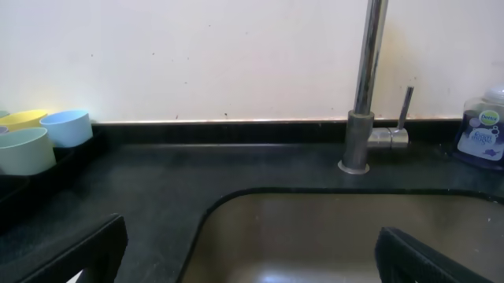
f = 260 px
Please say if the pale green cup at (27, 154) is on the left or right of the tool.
Left
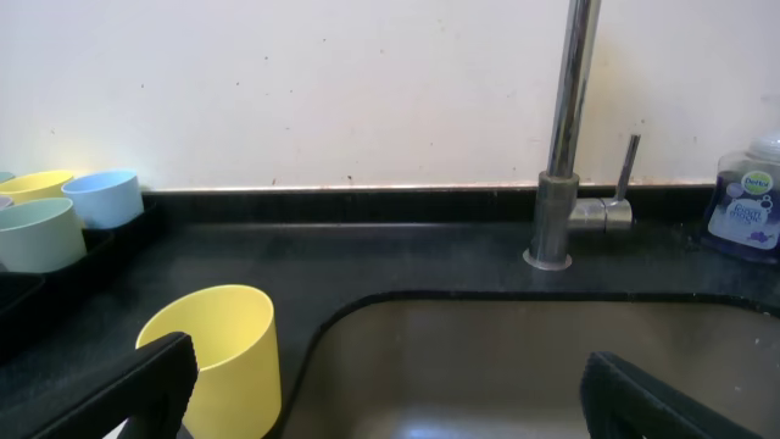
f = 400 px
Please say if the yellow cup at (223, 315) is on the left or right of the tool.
Left
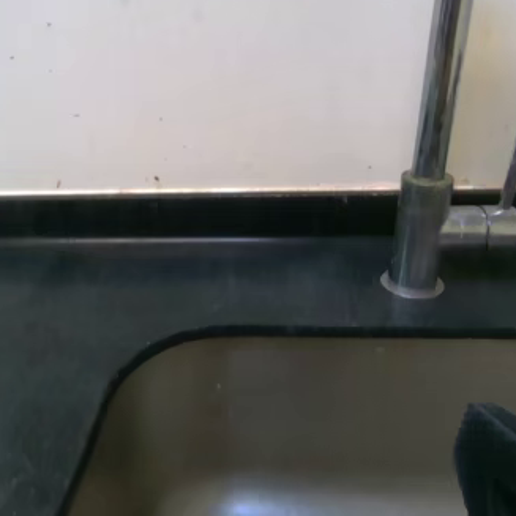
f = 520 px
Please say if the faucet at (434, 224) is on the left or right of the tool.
Right
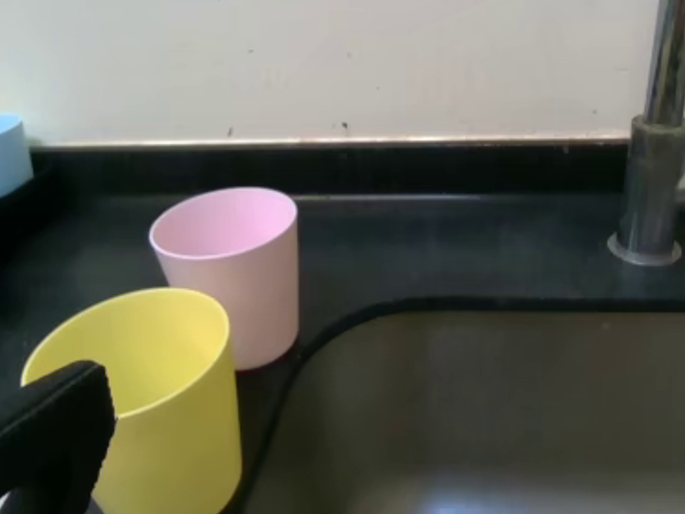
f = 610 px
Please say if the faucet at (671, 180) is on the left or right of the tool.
Right
